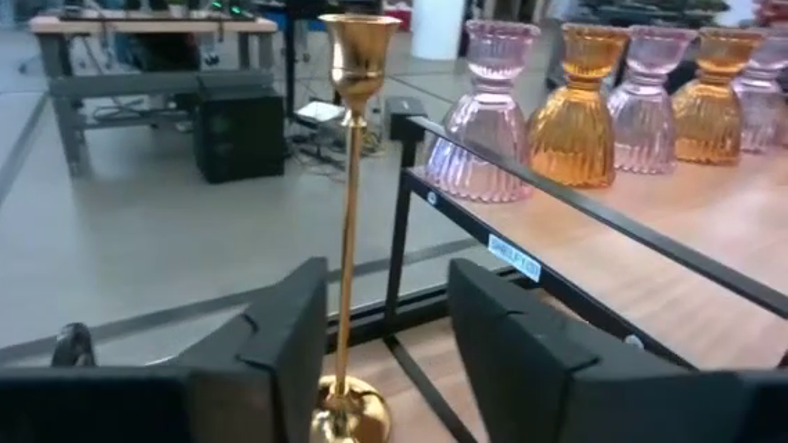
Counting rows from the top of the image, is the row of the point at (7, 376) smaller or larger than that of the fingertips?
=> larger
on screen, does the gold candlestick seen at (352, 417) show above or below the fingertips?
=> below
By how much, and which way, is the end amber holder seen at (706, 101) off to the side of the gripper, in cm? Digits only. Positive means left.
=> -25.6
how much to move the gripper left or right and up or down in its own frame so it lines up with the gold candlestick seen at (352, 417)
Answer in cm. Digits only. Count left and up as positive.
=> [0.8, -15.3]
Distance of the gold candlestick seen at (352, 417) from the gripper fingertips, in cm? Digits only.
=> 18.5
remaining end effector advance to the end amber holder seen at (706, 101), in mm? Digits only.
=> 240
